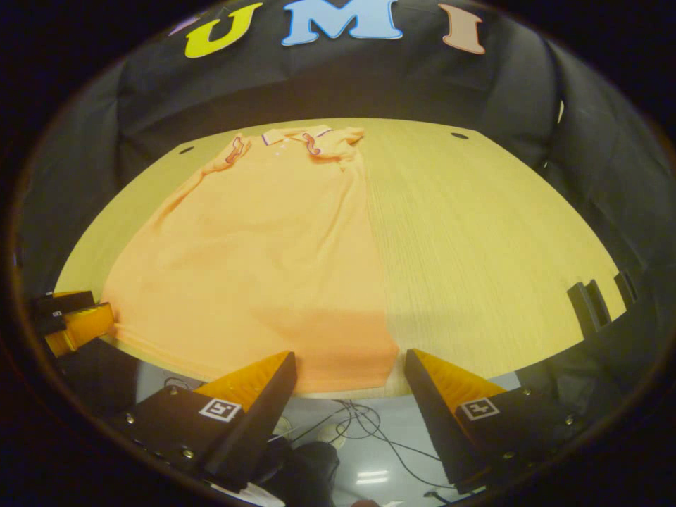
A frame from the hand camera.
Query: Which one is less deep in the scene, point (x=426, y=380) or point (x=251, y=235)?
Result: Point (x=426, y=380), by the look of it.
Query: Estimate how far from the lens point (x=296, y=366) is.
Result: I'd estimate 13.4 cm.
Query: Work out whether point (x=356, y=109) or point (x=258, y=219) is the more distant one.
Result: I think point (x=356, y=109).
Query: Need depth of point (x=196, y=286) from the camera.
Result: Approximately 17.6 cm.
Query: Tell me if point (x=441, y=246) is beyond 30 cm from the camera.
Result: no
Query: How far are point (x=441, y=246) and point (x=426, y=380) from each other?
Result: They're about 14.8 cm apart.
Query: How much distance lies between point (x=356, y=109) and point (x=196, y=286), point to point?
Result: About 69.7 cm.
